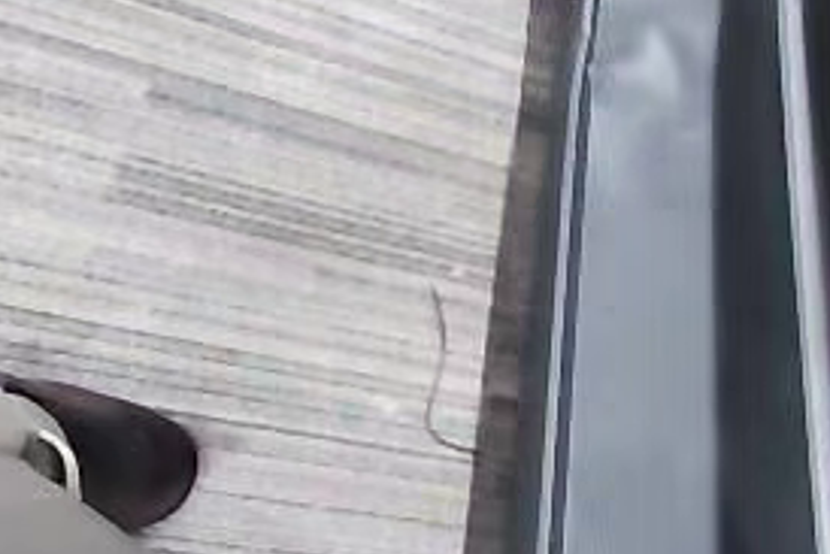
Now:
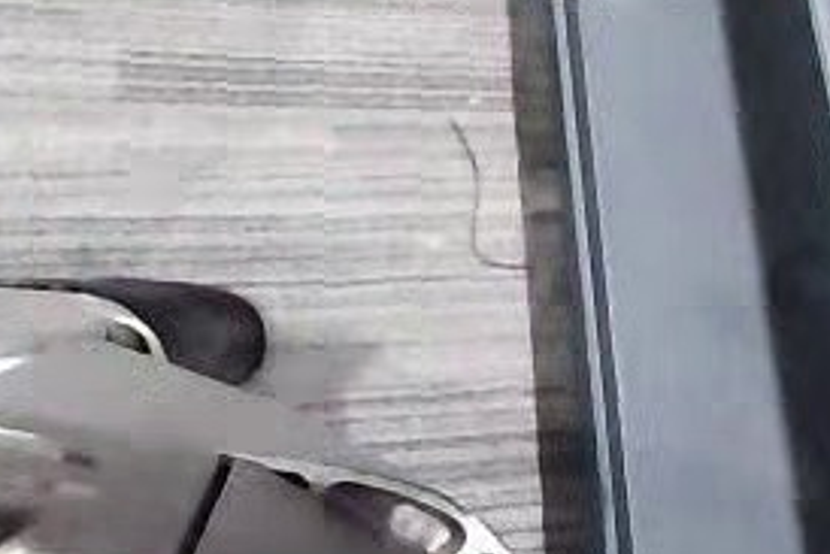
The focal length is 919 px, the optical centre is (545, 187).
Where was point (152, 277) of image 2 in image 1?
[96, 388]
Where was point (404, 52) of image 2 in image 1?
[399, 212]
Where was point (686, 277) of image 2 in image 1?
[643, 498]
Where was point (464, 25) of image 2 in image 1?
[461, 198]
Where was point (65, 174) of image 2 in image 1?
[35, 263]
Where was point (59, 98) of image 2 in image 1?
[51, 186]
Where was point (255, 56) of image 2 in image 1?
[256, 185]
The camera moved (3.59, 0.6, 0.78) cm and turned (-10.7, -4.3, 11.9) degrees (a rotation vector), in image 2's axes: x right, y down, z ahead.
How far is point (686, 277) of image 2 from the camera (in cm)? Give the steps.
Match in image 1: (643, 498)
Lens distortion: small
Without the rotation = (643, 498) rotated by (10.7, 4.3, -11.9) degrees = (751, 287)
Parallax in x = 751 - 686 = 65 px
Pixels from centre = 751 - 545 = 206 px
Depth = (focal length * move right - pixels from centre * move ahead) / parallax = (919 * 3.59 - 206 * 0.78) / 65 = (3299.21 - 160.68) / 65 = 3138.53 / 65 = 48.3 cm
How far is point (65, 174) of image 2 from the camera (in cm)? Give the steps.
Match in image 1: (35, 263)
Lens distortion: small
Without the rotation = (35, 263) rotated by (10.7, 4.3, -11.9) degrees = (133, 185)
Parallax in x = 133 - 65 = 68 px
Pixels from centre = 133 - 545 = -412 px
Depth = (focal length * move right - pixels from centre * move ahead) / parallax = (919 * 3.59 - (-412) * 0.78) / 68 = (3299.21 - (-321.36)) / 68 = 3620.57 / 68 = 53.2 cm
